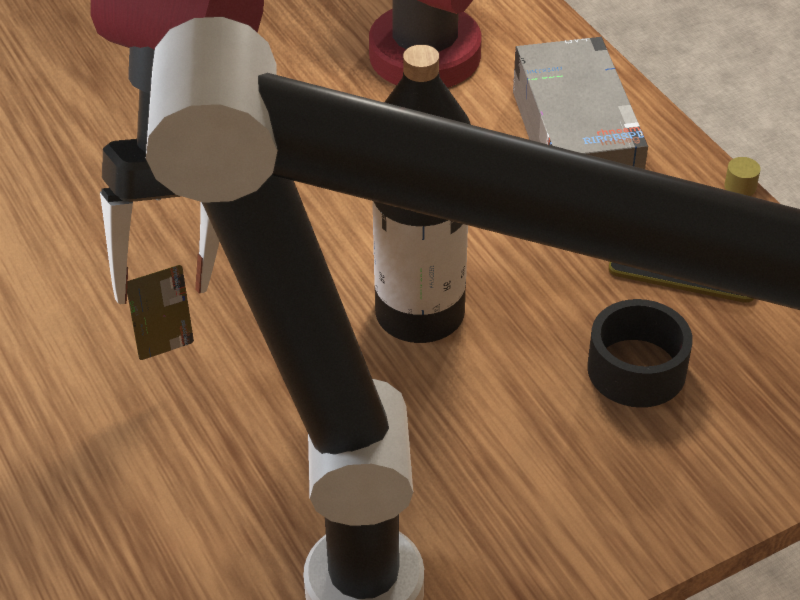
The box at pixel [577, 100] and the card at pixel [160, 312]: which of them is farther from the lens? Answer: box
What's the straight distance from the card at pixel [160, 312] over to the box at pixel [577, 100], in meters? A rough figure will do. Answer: 0.5
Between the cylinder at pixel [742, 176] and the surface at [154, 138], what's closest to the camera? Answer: surface at [154, 138]
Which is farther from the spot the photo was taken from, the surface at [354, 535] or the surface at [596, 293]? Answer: surface at [596, 293]
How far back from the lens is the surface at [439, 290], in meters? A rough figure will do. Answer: 1.5
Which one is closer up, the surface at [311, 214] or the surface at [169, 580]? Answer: surface at [169, 580]
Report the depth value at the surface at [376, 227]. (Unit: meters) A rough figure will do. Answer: 1.5
